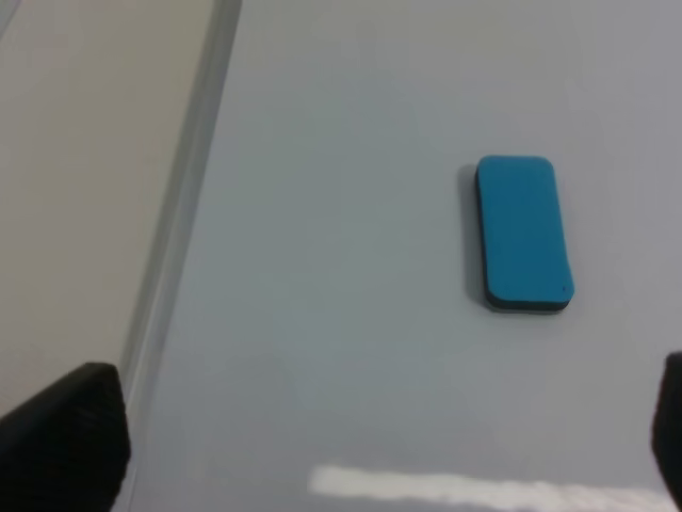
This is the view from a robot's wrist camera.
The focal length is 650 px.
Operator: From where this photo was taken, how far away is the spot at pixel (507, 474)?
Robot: 0.337 m
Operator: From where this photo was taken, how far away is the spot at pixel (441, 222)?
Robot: 0.428 m
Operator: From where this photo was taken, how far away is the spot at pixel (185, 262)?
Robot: 0.421 m
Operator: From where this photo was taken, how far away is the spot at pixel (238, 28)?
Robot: 0.526 m
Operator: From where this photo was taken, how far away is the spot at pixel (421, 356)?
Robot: 0.379 m
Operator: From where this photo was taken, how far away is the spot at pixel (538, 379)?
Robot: 0.370 m
